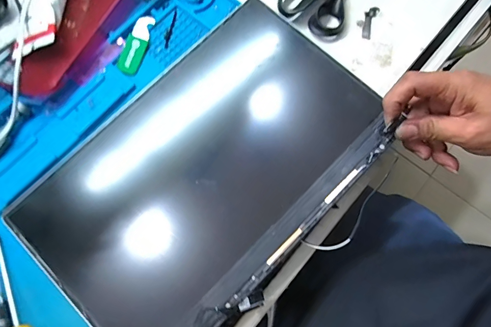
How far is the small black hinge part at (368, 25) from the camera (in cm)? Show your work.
Endpoints: (374, 7), (363, 38)
Real size ≈ 3.9 cm
Size in pixels = √((374 − 363)² + (38 − 7)²) = 33 px
Focal length ≈ 360 px
Depth = focal length × real size / size in pixels = 360 × 3.9 / 33 = 42.5 cm
